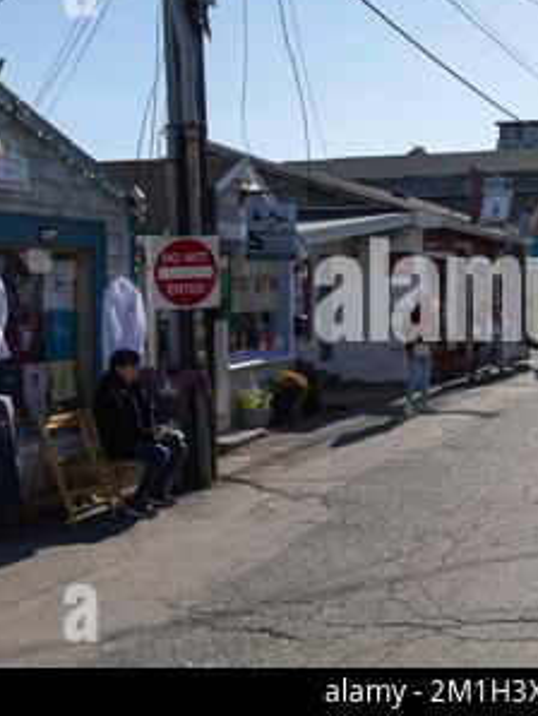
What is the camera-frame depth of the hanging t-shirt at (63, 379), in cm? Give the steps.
Edge pixels: (62, 360), (63, 402)
Physical size across the view ≈ 36.3 cm
Apparent size = sqrt((63 - 62)^2 + (402 - 360)^2) = 42 px
Focal length ≈ 1210 px
Distance = focal length * physical size / apparent size = 1210 * 36.3 / 42 = 1045.8 cm
